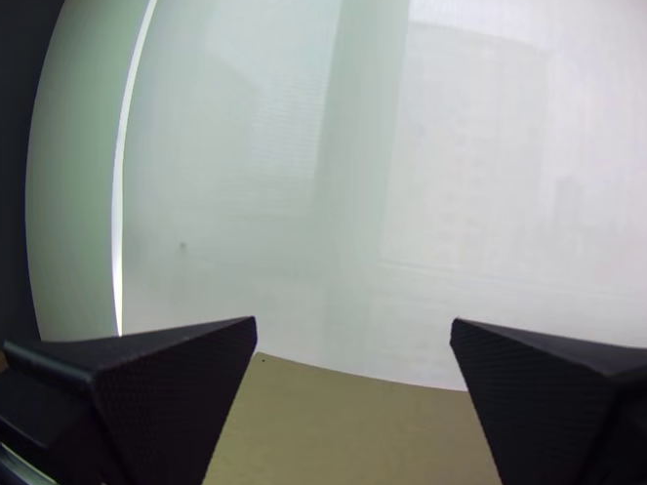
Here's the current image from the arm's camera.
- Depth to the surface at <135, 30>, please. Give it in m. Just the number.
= 0.612
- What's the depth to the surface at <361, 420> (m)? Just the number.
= 0.456
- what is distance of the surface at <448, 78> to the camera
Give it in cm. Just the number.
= 49.4
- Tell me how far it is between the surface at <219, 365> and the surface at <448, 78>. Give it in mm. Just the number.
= 567
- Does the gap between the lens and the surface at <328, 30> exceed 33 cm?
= yes
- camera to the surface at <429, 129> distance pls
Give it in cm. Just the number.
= 51.7
